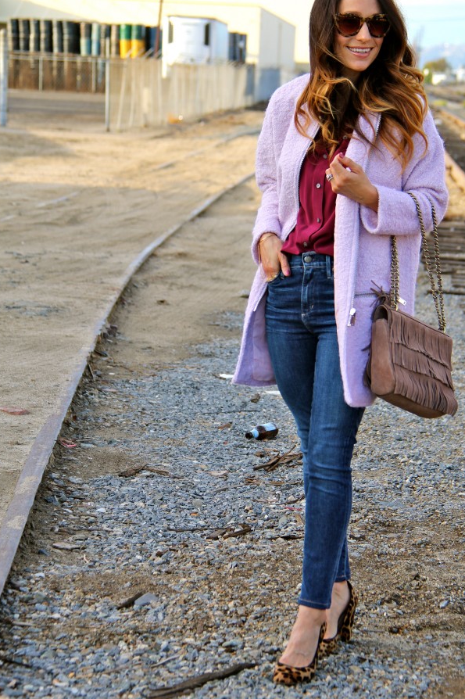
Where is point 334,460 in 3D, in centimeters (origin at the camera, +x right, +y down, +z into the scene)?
(30, 33, 308)

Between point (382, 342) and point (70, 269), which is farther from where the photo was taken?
point (70, 269)

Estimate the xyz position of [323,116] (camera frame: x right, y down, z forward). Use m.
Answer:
(0.27, -0.70, 3.08)

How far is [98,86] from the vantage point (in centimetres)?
4668

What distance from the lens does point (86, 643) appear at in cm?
342

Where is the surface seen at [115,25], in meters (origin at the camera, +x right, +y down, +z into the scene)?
(-6.04, -16.68, 52.97)

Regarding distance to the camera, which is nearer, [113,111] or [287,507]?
[287,507]

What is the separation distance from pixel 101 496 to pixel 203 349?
3164 millimetres

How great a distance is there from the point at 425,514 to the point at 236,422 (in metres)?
1.64

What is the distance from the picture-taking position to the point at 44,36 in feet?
170

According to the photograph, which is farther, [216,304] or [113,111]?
[113,111]

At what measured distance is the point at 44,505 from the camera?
4575mm

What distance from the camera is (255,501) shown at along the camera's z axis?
477cm

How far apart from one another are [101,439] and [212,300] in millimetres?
4256

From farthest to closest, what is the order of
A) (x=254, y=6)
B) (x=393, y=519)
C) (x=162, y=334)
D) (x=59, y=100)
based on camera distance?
(x=254, y=6) > (x=59, y=100) > (x=162, y=334) > (x=393, y=519)

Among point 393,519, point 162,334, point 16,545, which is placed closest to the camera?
point 16,545

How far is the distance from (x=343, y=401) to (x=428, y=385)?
0.87ft

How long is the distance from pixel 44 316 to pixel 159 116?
27.0 meters

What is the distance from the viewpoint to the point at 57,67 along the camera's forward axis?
1826 inches

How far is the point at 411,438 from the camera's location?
5830 mm

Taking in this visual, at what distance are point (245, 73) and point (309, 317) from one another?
49.0 metres

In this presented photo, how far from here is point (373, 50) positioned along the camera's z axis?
3063 mm

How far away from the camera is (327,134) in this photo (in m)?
3.04
